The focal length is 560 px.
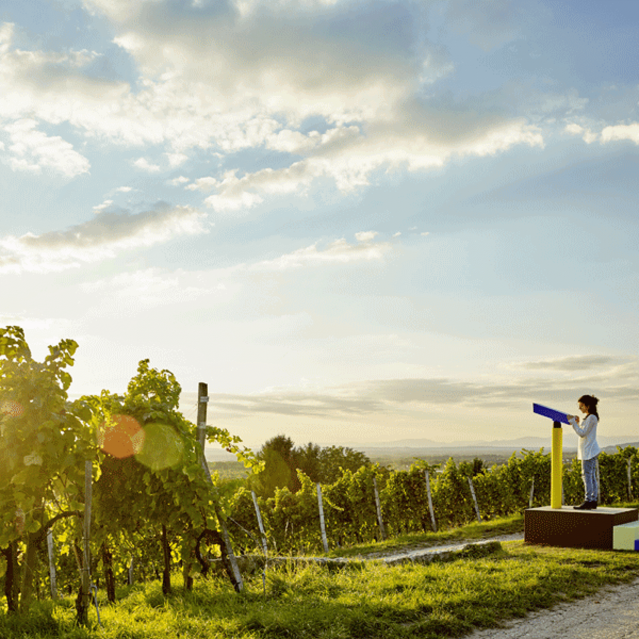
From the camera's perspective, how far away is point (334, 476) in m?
42.0

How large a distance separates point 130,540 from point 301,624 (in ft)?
9.62

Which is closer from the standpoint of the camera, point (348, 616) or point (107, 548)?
point (348, 616)

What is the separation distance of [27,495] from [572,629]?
548 cm

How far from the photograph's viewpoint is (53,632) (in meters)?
5.53

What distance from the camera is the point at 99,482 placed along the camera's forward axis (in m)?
6.89

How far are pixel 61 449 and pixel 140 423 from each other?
3.75ft

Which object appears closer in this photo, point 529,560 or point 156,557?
point 529,560

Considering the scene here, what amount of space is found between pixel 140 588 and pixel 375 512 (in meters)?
9.54

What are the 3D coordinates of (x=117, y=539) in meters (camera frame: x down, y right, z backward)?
(2.79, -2.57, -7.17)

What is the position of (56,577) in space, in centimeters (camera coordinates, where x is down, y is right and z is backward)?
(640, -652, -1400)

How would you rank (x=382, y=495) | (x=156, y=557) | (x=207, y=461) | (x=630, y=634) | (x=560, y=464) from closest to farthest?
(x=630, y=634)
(x=207, y=461)
(x=560, y=464)
(x=156, y=557)
(x=382, y=495)

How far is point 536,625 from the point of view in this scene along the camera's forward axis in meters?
5.51

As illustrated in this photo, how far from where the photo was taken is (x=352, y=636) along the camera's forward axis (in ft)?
16.6

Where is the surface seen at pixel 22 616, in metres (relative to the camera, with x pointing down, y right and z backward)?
(3.03, -3.03, -5.77)

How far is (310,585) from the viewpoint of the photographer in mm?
6621

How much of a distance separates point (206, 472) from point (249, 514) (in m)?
10.3

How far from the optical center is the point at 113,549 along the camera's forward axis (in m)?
7.49

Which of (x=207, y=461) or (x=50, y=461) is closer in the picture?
(x=50, y=461)

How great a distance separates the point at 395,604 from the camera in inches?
228

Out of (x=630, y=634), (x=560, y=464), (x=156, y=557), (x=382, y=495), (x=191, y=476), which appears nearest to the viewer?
(x=630, y=634)

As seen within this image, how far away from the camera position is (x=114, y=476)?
691 centimetres

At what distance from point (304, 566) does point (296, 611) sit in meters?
2.19
